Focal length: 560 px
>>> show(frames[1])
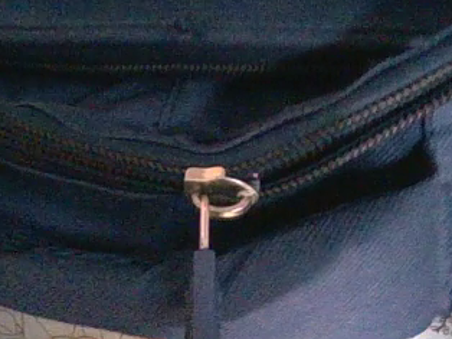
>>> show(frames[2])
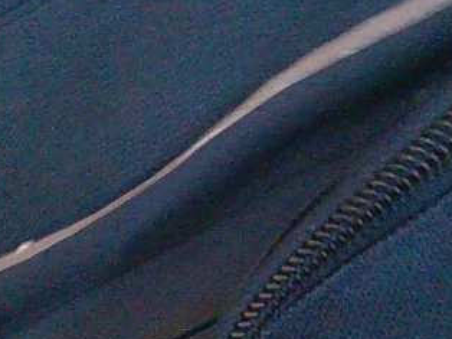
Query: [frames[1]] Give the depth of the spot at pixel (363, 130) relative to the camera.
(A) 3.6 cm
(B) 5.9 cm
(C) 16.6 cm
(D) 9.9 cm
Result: D
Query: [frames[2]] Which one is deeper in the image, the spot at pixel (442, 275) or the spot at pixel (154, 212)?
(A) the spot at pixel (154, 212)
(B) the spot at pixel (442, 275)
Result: A
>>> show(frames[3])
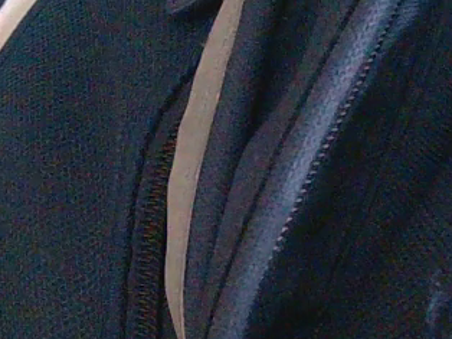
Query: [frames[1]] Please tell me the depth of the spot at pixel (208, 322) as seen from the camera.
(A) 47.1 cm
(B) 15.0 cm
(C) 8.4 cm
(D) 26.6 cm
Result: C
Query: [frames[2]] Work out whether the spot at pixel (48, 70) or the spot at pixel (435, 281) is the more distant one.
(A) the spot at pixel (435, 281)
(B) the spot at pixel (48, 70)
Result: B
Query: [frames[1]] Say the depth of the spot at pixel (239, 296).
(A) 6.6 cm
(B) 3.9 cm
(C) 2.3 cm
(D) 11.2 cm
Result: D
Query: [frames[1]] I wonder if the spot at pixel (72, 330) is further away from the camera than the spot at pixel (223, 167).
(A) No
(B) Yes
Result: B
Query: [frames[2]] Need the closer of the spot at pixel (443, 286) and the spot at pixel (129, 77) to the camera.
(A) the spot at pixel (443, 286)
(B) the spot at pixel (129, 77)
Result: A
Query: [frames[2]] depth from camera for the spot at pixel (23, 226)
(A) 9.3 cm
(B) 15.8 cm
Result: B
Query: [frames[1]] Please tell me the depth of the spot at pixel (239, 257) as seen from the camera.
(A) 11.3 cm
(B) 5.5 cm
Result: A
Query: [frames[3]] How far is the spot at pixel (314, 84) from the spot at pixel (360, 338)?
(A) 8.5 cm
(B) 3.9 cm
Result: B
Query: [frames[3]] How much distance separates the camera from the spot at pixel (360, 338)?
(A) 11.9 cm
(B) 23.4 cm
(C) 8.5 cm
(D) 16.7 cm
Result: C
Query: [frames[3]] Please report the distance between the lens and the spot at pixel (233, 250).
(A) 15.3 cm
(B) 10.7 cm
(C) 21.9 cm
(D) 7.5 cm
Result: D
